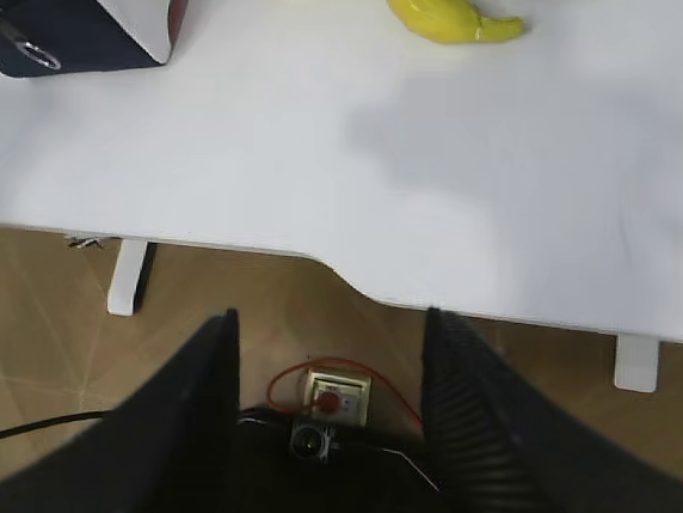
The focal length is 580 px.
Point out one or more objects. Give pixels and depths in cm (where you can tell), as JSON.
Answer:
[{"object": "wooden floor", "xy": [45, 324]}, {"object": "bag", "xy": [69, 18], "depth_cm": 37.9}]

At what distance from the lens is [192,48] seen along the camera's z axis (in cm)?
42.4

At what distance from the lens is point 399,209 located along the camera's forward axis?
364 millimetres

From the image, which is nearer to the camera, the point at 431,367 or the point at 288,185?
the point at 431,367

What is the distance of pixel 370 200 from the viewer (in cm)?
37.0

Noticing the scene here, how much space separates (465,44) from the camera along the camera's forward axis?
37.5 centimetres

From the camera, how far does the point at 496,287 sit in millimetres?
342

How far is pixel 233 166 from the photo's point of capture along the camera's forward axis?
0.398 meters

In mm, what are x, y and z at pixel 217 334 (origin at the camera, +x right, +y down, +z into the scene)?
(-22, 14, 105)

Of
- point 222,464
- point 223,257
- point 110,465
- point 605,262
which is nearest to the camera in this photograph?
point 110,465

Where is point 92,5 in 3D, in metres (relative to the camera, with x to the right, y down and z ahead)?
(-0.159, -0.160, 0.369)

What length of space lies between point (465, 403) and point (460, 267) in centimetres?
26.1

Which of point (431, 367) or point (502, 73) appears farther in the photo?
point (502, 73)

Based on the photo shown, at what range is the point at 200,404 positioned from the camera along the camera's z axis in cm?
9.1

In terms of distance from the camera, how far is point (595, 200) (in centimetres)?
33.8

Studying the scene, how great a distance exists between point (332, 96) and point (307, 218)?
0.086 meters

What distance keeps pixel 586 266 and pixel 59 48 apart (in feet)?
1.240

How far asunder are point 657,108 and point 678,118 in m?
0.013
